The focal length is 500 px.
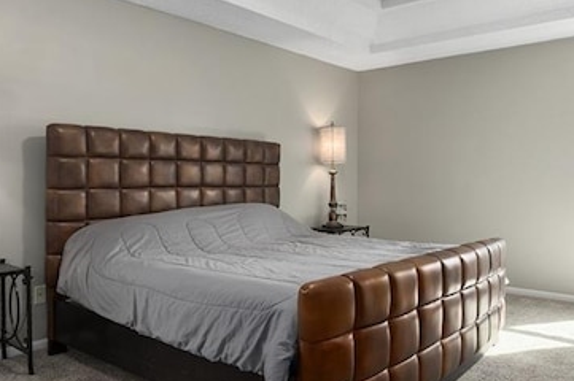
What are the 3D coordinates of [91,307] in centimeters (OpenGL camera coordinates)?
(-111, -68, -302)

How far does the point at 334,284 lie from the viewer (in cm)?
185

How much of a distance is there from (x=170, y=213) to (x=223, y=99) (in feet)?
4.38

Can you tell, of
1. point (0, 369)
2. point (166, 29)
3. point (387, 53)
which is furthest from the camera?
point (387, 53)

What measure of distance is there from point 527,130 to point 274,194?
2.48 m

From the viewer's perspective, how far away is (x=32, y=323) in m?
3.38

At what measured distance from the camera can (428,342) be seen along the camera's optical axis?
2.34 meters

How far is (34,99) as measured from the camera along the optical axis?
11.3 feet

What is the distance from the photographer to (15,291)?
10.9ft

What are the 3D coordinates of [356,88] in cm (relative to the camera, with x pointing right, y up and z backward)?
(86, 123, -589)

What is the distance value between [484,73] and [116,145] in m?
3.45

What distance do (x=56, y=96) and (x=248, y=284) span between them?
2.17 m

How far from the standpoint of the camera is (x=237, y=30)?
14.7 ft

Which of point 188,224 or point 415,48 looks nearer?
point 188,224

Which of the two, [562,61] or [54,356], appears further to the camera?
[562,61]

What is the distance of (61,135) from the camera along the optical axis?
10.9 ft

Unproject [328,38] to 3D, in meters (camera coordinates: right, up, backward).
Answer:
(0.40, 1.39, -4.54)

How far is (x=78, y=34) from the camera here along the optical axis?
3.63m

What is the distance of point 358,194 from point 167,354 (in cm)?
379

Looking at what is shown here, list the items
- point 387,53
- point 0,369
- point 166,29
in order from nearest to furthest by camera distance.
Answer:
1. point 0,369
2. point 166,29
3. point 387,53

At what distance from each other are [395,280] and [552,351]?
5.46ft

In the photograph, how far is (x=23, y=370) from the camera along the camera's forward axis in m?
3.08

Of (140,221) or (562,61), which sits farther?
(562,61)
